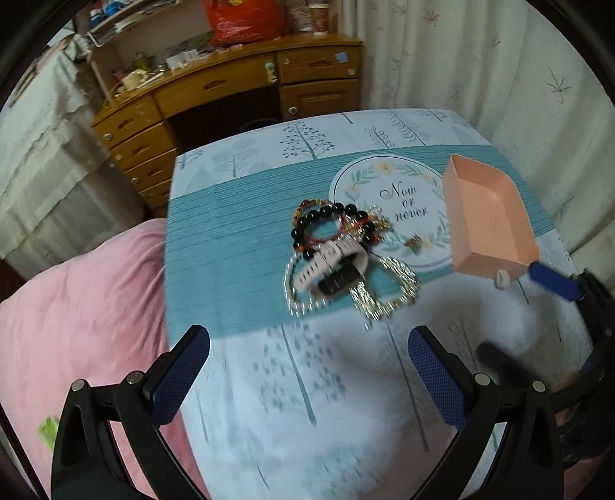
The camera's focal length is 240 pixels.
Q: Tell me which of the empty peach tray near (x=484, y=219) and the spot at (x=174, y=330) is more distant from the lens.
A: empty peach tray near (x=484, y=219)
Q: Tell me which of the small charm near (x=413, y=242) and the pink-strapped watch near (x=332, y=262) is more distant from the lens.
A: small charm
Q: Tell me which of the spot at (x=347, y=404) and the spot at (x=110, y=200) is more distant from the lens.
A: spot at (x=110, y=200)
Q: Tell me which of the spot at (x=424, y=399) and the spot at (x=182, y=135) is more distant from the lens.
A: spot at (x=182, y=135)
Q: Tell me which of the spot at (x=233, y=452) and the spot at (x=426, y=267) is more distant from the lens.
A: spot at (x=426, y=267)
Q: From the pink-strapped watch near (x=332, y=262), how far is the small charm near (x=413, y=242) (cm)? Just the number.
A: 12.5
